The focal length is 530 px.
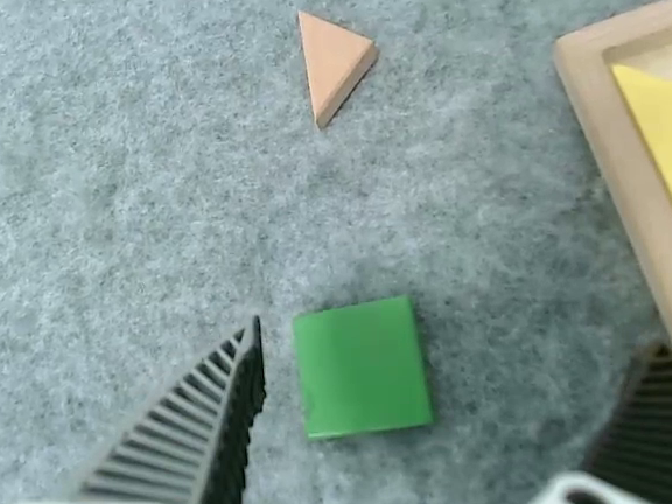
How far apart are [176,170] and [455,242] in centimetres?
10.3

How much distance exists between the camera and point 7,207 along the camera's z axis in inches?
8.19

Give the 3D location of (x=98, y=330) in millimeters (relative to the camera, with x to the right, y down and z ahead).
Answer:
(-82, 27, 181)

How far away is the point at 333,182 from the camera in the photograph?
0.173m

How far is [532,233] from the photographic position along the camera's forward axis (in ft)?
0.494

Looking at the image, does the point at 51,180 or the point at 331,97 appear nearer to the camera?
the point at 331,97

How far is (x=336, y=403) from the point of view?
14.4 centimetres

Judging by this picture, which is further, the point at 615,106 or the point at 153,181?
the point at 153,181

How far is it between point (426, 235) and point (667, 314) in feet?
0.211

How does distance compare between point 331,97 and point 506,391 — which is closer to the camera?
point 506,391

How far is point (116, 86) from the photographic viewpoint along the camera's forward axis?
209mm

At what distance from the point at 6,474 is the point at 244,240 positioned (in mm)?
115

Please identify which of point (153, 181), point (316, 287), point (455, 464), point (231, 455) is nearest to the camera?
point (231, 455)

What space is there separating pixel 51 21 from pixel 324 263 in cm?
16.8

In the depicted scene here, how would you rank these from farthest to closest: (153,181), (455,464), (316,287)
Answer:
(153,181)
(316,287)
(455,464)

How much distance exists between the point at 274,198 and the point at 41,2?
0.152 meters

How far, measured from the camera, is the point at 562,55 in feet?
0.498

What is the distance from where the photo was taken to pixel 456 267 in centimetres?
15.4

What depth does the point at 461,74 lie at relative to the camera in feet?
0.561

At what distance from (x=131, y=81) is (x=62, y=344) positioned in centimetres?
10.4

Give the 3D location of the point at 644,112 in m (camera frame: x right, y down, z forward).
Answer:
(0.080, -0.036, 0.140)

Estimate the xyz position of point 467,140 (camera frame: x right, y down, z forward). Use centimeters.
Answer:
(4.0, -3.4, 16.4)

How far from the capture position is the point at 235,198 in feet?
0.593
